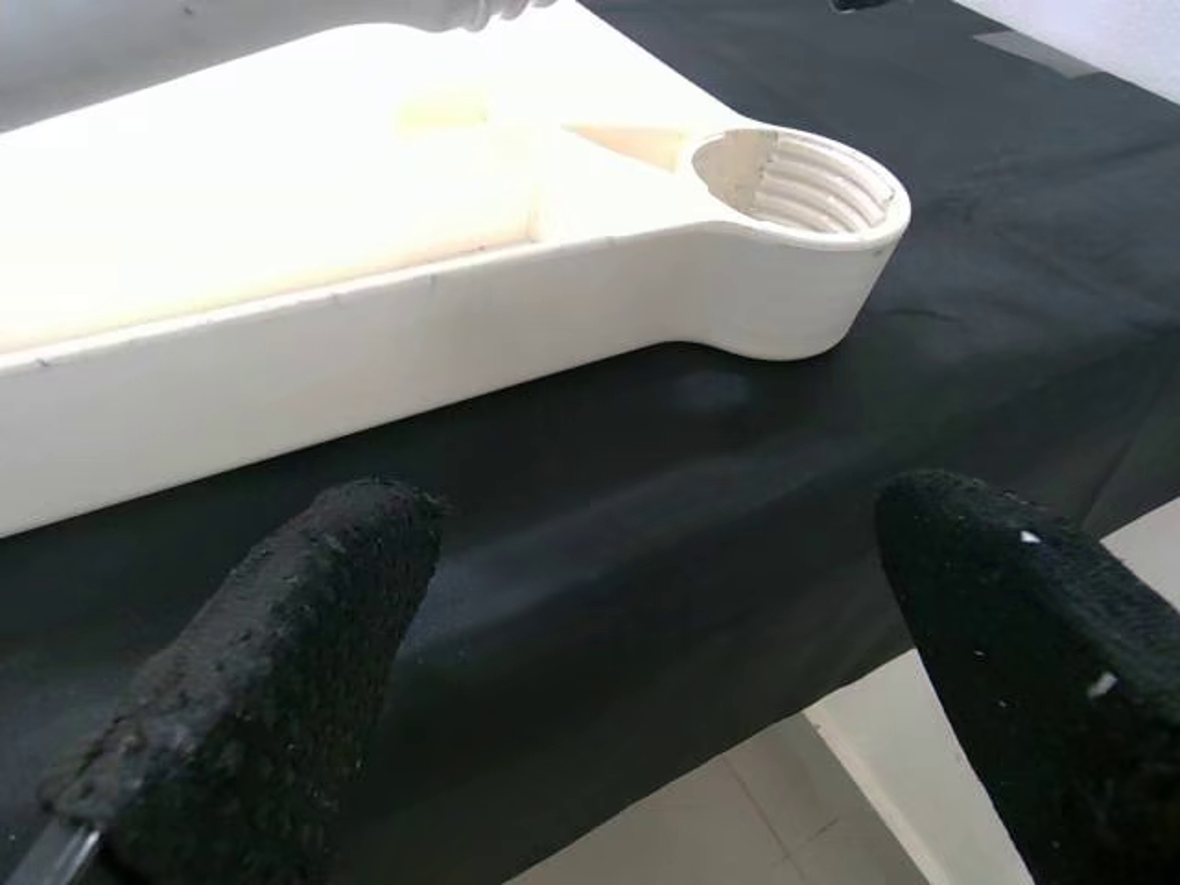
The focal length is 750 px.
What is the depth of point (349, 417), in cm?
15.6
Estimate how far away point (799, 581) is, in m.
0.18
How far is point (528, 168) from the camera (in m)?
0.20
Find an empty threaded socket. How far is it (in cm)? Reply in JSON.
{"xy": [797, 183], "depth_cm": 20.1}
